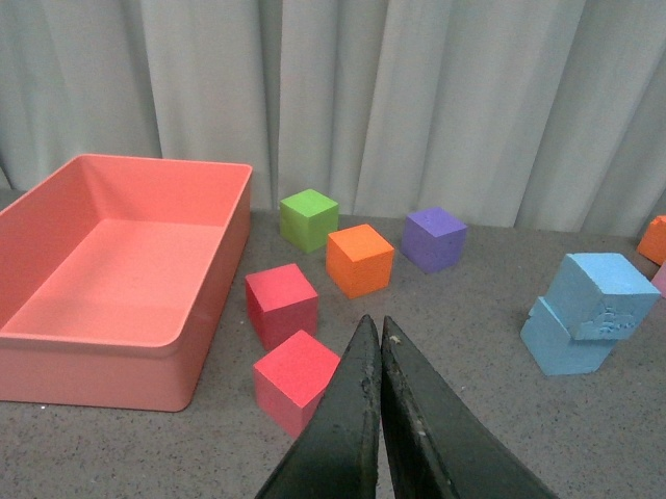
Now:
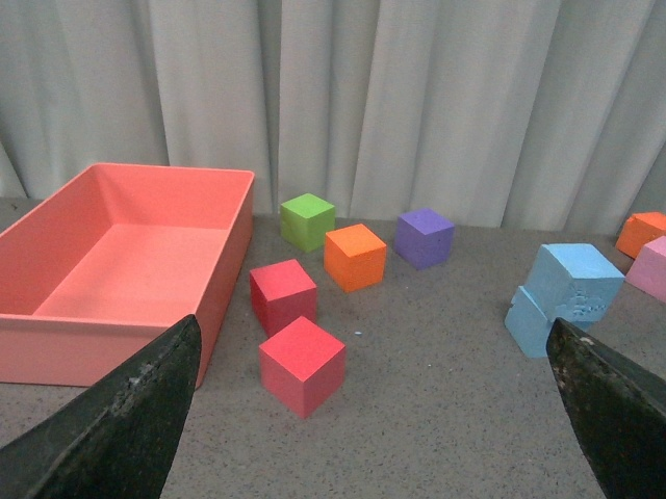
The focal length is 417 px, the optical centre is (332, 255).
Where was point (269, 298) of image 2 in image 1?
[265, 309]
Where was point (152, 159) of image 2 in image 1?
[143, 150]
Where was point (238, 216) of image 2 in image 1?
[234, 216]
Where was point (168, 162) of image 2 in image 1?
[160, 154]
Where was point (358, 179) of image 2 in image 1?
[363, 174]
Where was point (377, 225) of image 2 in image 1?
[383, 223]
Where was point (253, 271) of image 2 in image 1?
[249, 278]
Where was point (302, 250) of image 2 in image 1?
[302, 250]
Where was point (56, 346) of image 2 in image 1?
[27, 363]
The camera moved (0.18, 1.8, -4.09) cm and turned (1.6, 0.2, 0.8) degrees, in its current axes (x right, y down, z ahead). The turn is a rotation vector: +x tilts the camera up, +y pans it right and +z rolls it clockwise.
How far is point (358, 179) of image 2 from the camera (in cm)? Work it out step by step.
In image 1: (363, 174)
Lens distortion: small
With the camera's turn undone = (363, 174) rotated by (-1.6, -0.2, -0.8) degrees = (360, 186)
Shift in y = 186 - 179 = 7 px, too small to triangulate
Depth ~ 68.4 cm
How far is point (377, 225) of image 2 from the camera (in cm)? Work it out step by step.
In image 1: (383, 223)
Lens distortion: small
With the camera's turn undone = (383, 223) rotated by (-1.6, -0.2, -0.8) degrees = (381, 234)
Shift in y = 234 - 225 = 9 px, too small to triangulate
Depth ~ 71.4 cm
